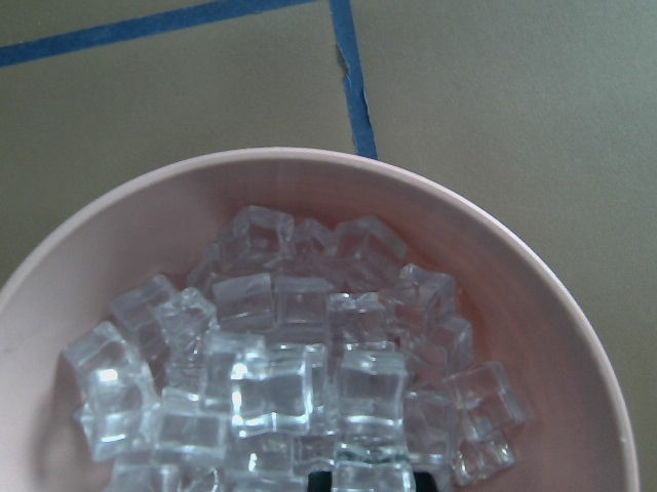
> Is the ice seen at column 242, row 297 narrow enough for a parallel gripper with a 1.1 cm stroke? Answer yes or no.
No
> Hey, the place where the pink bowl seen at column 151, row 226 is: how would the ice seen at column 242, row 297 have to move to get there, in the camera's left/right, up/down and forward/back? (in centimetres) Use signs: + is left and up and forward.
(+2.8, +2.7, -2.1)
